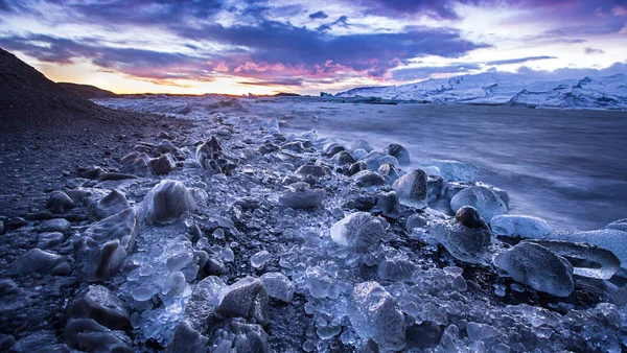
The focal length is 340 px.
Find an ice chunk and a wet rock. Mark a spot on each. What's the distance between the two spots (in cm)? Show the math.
Ice chunk: pixel (584, 258), depth ≈ 157.6 cm
Wet rock: pixel (537, 268), depth ≈ 145.9 cm
Difference in the image plane ≈ 29.8 cm
Depth difference = 157.6 − 145.9 = 11.7 cm
Total distance = √(difference in the image plane² + depth difference²) = √(29.8² + 11.7²) = 32.0 cm
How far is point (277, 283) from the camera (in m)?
1.323
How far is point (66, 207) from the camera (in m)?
1.739
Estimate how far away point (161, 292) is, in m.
1.226
